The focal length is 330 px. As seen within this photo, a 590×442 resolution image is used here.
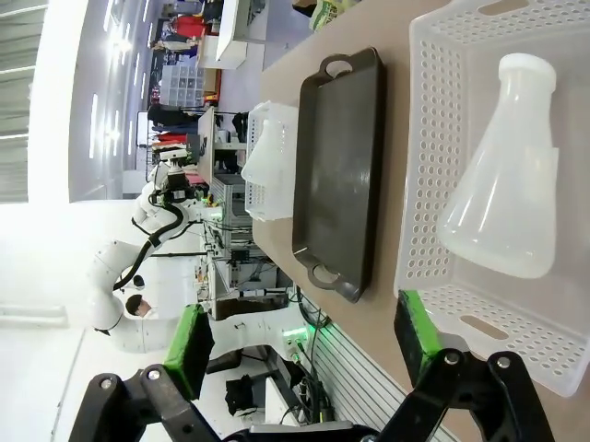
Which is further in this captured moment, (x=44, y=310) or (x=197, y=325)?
(x=44, y=310)

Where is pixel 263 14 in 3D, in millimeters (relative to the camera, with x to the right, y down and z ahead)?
(-463, -3024, 4024)

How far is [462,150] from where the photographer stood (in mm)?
315

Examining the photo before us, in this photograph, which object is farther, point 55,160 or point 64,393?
point 55,160

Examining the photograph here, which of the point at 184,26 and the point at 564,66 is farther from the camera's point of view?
the point at 184,26

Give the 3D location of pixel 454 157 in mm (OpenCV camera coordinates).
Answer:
(163, -74, 313)

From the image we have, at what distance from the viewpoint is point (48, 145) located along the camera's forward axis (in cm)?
311.9

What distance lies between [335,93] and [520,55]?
1.357ft

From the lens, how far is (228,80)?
20.788ft

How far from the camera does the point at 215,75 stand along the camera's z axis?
20.586 ft

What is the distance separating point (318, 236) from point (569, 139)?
0.506m

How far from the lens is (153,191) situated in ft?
3.000

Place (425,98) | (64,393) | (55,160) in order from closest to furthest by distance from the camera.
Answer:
(425,98) → (64,393) → (55,160)

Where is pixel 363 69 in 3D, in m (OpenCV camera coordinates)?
(0.108, -0.255, 0.486)

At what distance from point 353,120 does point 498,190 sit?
1.138 ft

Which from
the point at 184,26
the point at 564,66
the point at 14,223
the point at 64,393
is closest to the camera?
the point at 564,66

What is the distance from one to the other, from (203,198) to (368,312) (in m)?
2.838

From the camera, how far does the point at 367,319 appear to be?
512 mm

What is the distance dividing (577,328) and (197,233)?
9.564 feet

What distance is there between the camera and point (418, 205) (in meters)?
0.313

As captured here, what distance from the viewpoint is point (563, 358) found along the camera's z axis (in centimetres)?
17.6

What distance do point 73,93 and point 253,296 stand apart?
3217mm

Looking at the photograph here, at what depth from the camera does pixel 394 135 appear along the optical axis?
439mm
